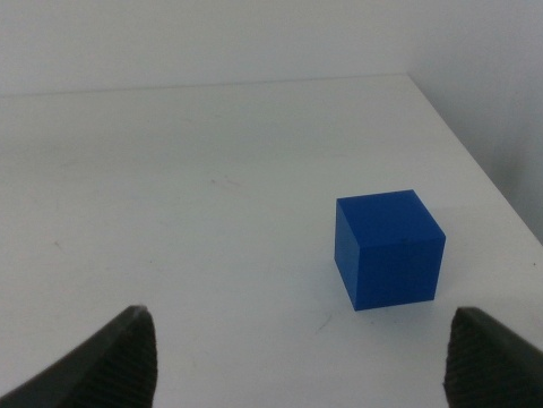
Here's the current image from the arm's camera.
Operator: sideways offset the blue cube vs gripper
Report lengths in millimetres.
Robot: right by 58
Operator: From the tips of the fingers, how far forward along the approach axis is the blue cube (millimetres)? Just the number.
Robot: 166
